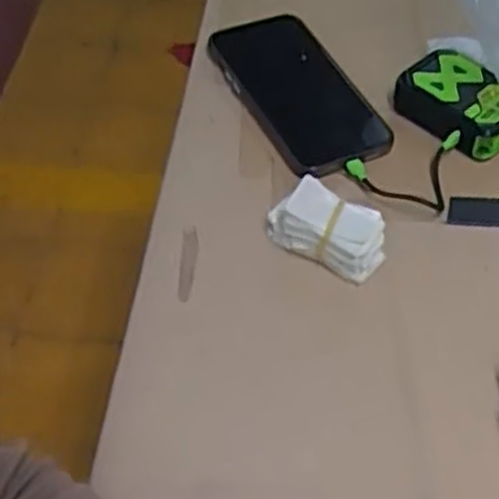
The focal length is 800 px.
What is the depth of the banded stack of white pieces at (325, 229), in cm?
52.4
